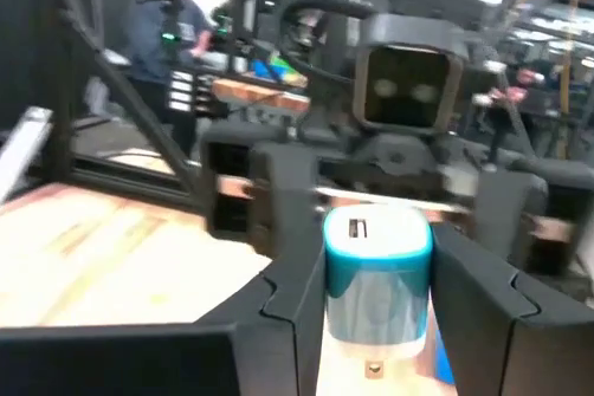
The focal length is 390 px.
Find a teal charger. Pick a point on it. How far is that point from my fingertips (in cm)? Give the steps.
Where the fingertips would meet: pixel (385, 245), depth: about 10.9 cm
Teal charger: pixel (378, 234), depth: about 10.1 cm
Ahead = object depth - fingertip depth = 10.1 - 10.9 = -0.8 cm
Right of the fingertips: about -0.3 cm
Down from the fingertips: about -0.4 cm
Straight-line distance = sqrt(ahead^2 + right^2 + down^2) = sqrt((-0.8)^2 + (-0.3)^2 + (-0.4)^2) = 0.9 cm
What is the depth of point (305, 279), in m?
0.074
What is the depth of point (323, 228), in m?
0.106
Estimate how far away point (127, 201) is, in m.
0.546
